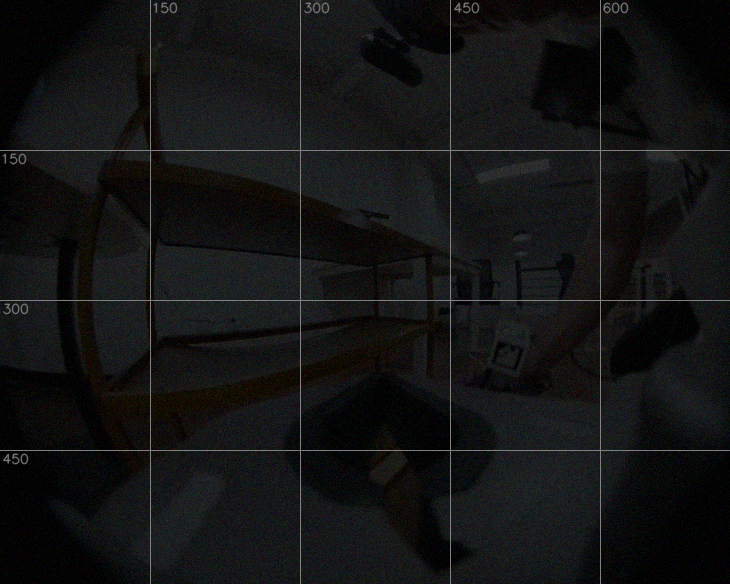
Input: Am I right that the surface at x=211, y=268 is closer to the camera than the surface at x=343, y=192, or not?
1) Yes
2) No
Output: 1
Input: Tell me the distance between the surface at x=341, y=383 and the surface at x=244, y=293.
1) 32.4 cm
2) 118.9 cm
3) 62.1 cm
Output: 2
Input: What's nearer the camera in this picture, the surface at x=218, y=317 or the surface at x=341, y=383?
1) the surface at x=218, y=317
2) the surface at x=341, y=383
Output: 2
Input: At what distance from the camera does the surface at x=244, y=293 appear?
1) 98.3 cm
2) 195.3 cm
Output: 1
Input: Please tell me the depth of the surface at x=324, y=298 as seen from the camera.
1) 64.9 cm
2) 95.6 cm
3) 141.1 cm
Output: 3
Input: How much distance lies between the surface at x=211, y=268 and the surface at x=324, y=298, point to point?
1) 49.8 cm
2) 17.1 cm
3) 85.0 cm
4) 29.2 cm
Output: 3
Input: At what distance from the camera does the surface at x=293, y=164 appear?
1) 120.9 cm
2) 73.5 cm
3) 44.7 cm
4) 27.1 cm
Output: 1
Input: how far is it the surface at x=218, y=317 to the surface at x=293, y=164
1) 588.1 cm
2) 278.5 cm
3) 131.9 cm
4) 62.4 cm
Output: 3
